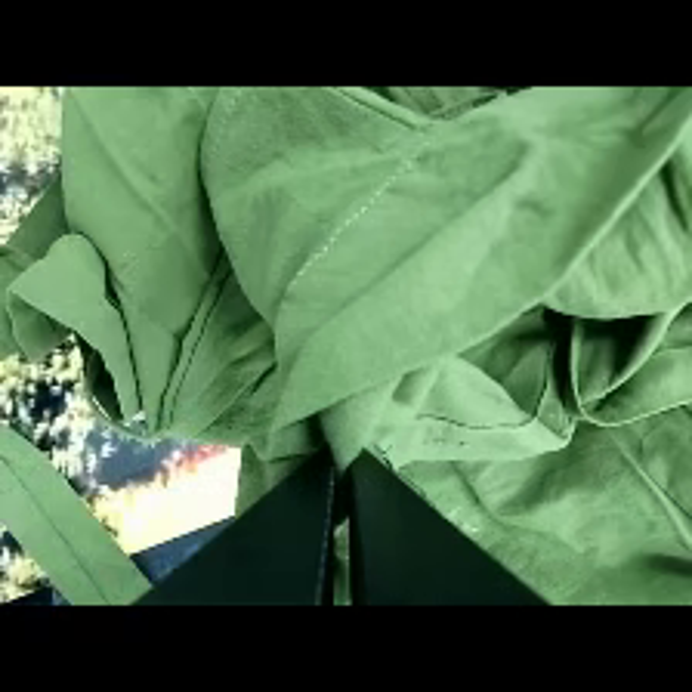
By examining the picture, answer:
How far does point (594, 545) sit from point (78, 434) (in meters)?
0.25

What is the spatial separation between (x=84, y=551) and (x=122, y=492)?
0.03m

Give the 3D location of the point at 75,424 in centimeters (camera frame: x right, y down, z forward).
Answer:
(-9.9, 2.7, 29.8)

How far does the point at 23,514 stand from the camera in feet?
0.98

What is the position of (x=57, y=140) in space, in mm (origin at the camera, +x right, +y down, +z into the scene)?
(-100, -82, 279)

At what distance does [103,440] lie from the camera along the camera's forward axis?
0.30 metres

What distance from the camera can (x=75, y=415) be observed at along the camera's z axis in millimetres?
297

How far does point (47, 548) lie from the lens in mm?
302

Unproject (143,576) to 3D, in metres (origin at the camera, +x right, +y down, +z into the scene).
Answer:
(-0.077, 0.093, 0.317)

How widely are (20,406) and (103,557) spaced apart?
0.07m

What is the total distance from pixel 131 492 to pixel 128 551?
2.6 centimetres

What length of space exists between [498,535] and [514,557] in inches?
0.53

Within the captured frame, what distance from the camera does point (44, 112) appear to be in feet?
0.91

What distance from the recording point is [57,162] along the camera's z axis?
0.919 ft

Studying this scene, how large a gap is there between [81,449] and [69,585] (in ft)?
0.19

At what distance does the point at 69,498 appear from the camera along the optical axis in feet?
0.99

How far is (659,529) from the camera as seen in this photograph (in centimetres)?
34.6

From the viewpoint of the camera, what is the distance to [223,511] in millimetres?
327
